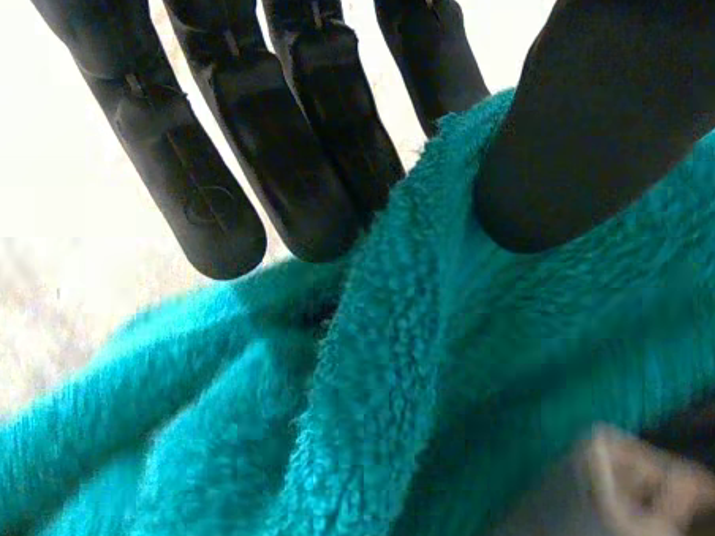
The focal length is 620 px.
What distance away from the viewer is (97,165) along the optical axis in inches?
19.22

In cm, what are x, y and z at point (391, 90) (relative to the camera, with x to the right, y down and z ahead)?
(2.8, -14.3, 50.2)

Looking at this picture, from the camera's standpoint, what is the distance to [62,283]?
1.598 feet

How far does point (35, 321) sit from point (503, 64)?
0.42 meters

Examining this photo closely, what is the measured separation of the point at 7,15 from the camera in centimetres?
48.3

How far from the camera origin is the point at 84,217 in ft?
1.60

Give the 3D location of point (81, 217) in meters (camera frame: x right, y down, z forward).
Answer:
(-0.212, -0.039, 0.488)

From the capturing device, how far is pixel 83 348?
488 millimetres

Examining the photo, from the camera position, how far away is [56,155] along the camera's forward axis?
0.49 meters

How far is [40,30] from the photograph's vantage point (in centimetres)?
48.6

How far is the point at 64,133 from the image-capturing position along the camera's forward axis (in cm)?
48.7

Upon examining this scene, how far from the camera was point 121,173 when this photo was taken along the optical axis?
0.49 metres

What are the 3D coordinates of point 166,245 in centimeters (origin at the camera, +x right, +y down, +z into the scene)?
(-14.8, -1.7, 49.2)
